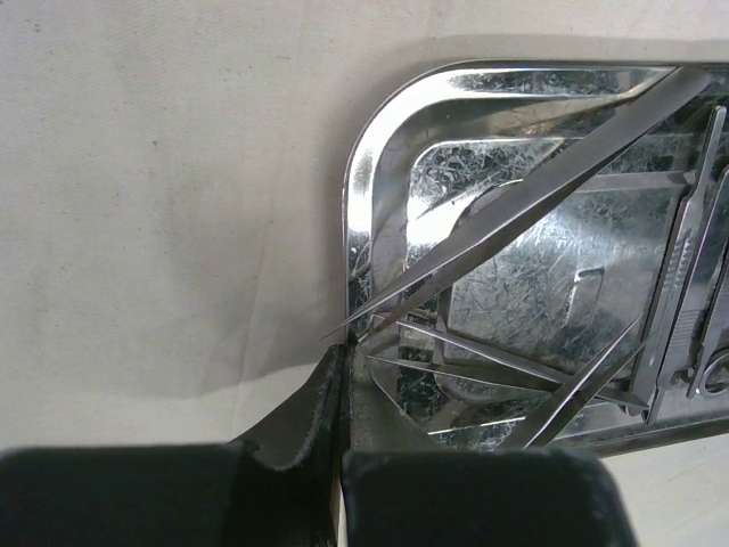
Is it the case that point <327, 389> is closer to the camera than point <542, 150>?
Yes.
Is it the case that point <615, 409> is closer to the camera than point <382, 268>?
No.
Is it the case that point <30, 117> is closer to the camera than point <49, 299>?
Yes.
